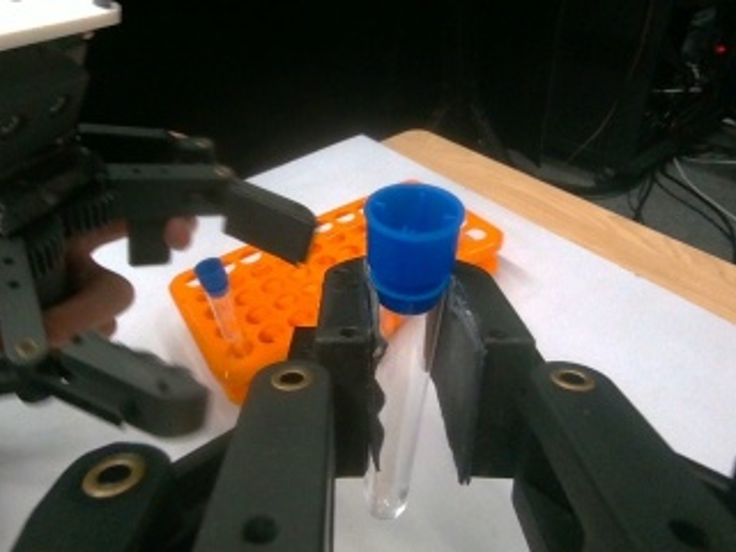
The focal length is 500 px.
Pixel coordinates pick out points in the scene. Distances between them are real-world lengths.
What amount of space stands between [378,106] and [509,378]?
58.10 inches

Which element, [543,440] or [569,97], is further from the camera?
[569,97]

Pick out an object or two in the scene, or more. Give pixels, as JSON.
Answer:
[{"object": "clear test tube", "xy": [396, 440]}]

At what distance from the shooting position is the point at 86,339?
133 millimetres

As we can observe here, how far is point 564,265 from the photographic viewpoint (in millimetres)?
435

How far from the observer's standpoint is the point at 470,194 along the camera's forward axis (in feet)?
1.77

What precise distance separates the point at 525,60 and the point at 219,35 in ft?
3.00

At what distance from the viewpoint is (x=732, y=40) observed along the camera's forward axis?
5.618 feet

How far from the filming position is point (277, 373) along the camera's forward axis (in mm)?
68

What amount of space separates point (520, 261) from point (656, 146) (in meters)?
1.54

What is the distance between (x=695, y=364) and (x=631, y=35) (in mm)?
1275

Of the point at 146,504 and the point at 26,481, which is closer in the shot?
the point at 146,504

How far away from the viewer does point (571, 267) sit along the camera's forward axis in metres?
0.43

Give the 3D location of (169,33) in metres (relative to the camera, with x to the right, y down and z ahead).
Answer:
(-0.390, -0.476, 0.961)

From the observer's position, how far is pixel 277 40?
3.728ft

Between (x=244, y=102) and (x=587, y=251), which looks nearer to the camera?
(x=587, y=251)

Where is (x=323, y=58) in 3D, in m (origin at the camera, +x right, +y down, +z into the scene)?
(-0.113, -0.545, 1.246)

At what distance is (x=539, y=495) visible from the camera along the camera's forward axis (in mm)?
73
